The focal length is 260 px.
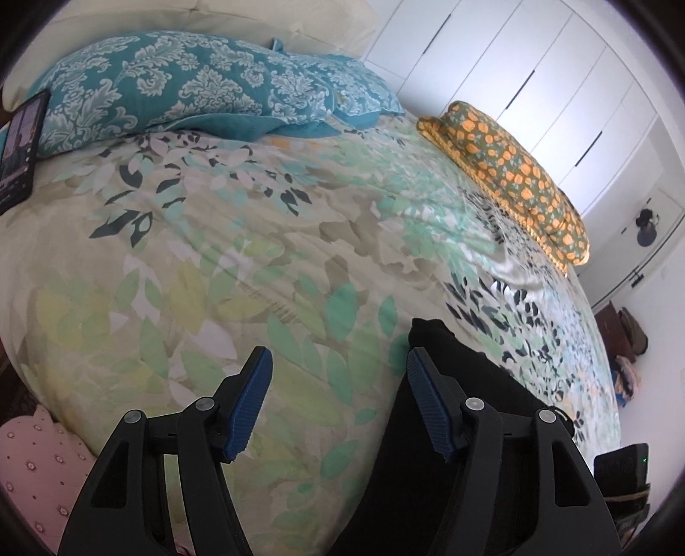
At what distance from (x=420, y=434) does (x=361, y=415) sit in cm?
5.0

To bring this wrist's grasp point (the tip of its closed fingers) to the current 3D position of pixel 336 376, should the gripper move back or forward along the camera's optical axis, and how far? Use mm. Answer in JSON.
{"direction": "forward", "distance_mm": 65}

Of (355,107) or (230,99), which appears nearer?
(230,99)

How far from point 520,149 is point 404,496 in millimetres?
1143

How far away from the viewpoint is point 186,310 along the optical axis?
171 millimetres

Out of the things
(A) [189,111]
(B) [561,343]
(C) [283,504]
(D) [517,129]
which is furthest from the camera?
(D) [517,129]

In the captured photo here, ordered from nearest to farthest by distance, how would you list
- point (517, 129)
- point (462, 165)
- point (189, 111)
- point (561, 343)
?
1. point (189, 111)
2. point (561, 343)
3. point (462, 165)
4. point (517, 129)

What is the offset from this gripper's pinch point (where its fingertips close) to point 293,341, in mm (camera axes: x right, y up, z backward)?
(-35, -12, -69)

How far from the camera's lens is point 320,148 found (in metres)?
0.440

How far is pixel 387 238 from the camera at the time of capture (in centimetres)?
35.6

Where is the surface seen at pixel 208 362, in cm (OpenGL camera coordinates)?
(-8.8, -5.5, -15.7)

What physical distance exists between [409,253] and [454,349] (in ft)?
0.549

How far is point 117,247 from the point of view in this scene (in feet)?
0.538

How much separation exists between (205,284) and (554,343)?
0.651 metres

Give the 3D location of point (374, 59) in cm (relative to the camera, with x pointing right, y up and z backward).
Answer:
(30.8, 192.4, -167.0)

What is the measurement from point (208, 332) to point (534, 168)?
115.4 cm

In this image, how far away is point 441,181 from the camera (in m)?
0.662

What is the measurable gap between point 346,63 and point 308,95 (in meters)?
0.659

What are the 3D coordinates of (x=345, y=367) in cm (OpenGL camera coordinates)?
(0.5, -7.0, -20.4)

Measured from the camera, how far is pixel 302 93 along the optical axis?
45.3 centimetres

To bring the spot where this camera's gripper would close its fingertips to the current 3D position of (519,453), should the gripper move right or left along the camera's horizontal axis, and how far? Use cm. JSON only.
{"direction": "right", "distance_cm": 6.0}

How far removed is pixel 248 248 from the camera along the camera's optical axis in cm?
23.4

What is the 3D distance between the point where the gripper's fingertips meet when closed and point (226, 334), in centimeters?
9.3

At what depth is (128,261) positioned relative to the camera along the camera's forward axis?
164mm

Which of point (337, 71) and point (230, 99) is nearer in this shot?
point (230, 99)

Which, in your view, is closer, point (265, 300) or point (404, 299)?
point (265, 300)

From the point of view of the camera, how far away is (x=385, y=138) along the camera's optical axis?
677 millimetres
